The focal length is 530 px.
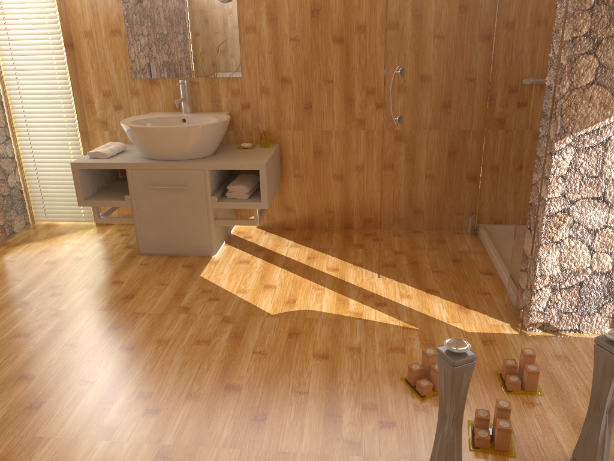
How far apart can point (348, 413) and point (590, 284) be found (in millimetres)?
1152

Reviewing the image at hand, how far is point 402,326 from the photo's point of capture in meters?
2.39

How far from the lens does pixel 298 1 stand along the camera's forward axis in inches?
121

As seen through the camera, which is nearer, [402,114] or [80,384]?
[80,384]

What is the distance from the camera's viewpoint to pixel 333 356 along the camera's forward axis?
7.18ft

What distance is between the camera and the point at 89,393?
200 centimetres

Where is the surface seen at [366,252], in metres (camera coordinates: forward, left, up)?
(3.18, -0.35, -0.13)

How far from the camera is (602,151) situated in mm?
1995

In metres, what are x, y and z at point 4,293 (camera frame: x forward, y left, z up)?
(2.79, 1.59, -0.33)

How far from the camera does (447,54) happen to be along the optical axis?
272 cm

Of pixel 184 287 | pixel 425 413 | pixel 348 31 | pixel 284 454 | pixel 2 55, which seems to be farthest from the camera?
pixel 2 55

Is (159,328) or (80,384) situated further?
(159,328)

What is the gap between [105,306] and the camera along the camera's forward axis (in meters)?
2.63

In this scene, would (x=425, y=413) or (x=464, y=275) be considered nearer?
(x=425, y=413)

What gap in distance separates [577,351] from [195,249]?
6.77 ft

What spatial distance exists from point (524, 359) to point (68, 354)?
1.84m

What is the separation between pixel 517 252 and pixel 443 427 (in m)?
1.12

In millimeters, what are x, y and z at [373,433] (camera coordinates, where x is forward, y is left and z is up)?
(1778, -223, -676)

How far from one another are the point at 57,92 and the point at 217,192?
132 cm

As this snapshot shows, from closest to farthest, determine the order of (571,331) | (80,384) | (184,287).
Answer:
1. (80,384)
2. (571,331)
3. (184,287)

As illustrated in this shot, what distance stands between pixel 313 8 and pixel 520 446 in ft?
8.17

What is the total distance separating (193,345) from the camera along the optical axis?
2.29 m

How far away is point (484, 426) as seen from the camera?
1740 millimetres
